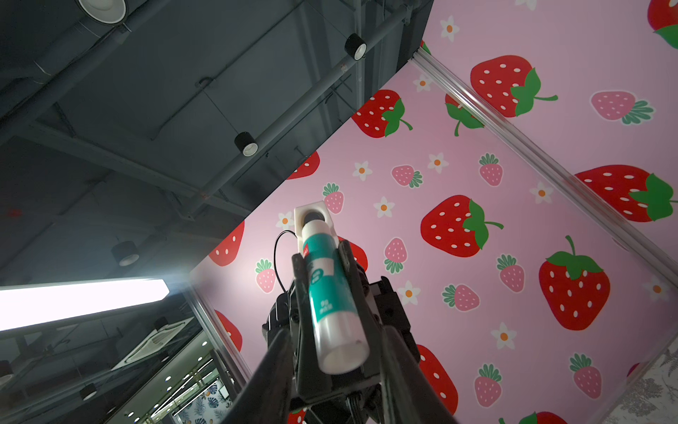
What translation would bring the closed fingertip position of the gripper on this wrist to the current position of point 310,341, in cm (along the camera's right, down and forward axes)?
(-1.3, 1.5, 3.0)

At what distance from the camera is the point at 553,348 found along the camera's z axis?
23.51 inches

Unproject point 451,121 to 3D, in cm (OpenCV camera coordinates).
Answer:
(36.1, -24.9, 73.4)

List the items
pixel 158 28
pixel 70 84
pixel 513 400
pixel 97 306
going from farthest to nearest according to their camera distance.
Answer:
pixel 158 28, pixel 70 84, pixel 513 400, pixel 97 306

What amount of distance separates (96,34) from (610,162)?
6.350 feet

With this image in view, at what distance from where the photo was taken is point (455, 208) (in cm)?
68.7

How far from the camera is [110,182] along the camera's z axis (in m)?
2.267

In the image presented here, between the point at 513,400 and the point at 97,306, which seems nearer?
the point at 97,306

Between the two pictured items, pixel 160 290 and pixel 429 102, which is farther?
pixel 429 102

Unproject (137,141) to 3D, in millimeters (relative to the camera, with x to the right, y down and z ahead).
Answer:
(-1850, -579, 2222)

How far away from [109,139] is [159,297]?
2.073m

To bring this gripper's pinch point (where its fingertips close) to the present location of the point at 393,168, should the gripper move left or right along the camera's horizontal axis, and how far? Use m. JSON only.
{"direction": "right", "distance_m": 0.179}

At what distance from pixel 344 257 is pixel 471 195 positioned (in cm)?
69.4

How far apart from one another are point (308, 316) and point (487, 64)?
77.5 centimetres

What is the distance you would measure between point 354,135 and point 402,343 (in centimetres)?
72.9

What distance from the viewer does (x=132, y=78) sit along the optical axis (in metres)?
1.893

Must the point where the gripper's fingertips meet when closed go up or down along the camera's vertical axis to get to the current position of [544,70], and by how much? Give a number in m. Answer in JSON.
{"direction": "up", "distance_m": 0.340}

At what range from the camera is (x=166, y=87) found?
2121mm

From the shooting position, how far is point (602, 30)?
42.0cm

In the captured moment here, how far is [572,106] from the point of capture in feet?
1.755

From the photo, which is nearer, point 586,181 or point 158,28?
point 586,181

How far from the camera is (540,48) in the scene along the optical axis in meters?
0.511

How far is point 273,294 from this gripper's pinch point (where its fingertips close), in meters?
0.664

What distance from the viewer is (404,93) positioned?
0.769 metres

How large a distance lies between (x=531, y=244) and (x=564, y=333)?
0.702 feet

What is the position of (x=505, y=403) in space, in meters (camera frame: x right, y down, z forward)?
(0.423, 0.452, 0.588)

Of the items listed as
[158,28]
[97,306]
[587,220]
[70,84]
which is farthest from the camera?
[158,28]
